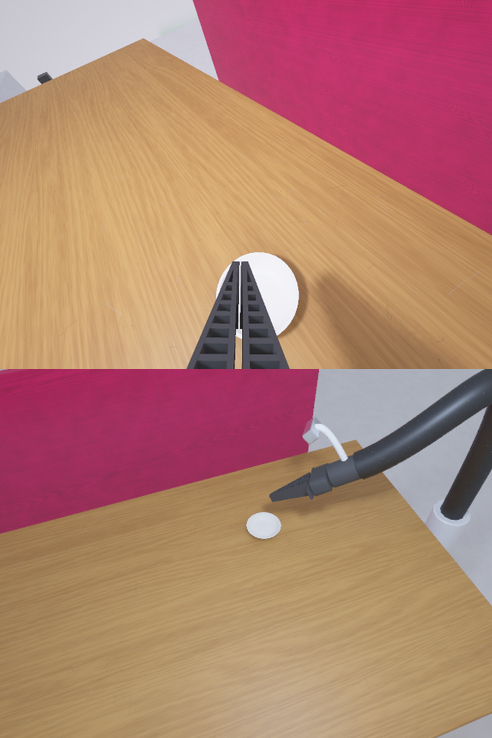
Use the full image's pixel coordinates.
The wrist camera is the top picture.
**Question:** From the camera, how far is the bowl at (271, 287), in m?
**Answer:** 0.251 m

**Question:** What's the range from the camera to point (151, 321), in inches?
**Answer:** 10.3 in

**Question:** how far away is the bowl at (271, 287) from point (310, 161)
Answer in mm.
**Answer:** 193 mm

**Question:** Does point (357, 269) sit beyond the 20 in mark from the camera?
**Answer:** nope

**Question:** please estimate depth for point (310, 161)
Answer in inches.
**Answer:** 14.1 in

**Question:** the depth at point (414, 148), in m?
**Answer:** 0.582 m

